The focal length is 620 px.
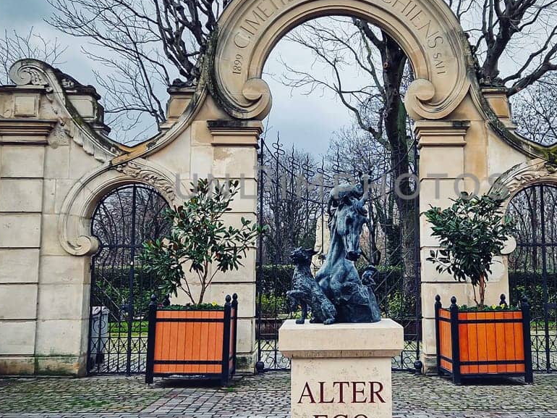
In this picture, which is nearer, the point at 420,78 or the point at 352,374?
the point at 352,374

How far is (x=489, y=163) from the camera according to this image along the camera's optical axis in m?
10.6

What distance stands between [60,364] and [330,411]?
764cm

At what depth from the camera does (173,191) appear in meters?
11.0

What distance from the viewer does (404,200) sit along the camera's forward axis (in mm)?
14598

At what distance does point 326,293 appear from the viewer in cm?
489

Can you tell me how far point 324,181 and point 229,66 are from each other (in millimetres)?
2838

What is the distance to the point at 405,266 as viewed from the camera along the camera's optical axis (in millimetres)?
14198

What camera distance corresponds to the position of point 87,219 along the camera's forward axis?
1118cm

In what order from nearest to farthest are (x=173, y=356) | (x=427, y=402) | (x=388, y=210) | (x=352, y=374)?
(x=352, y=374) → (x=427, y=402) → (x=173, y=356) → (x=388, y=210)

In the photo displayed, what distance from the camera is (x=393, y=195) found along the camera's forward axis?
1454 centimetres

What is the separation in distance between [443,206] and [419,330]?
2.26 meters

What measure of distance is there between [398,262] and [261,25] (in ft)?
21.6

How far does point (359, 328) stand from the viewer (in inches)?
173

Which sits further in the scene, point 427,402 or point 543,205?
point 543,205

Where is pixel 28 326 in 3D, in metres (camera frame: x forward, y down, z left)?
(10.90, 1.92, 4.09)

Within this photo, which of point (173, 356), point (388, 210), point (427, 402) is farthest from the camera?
point (388, 210)

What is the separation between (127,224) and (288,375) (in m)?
16.6

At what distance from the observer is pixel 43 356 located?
10.9 meters

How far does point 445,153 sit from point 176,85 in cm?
497

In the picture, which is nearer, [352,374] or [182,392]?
[352,374]

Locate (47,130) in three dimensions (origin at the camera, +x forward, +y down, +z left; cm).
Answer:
(1108, -135, 391)

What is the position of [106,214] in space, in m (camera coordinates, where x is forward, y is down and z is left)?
(13.05, 0.10, 3.43)
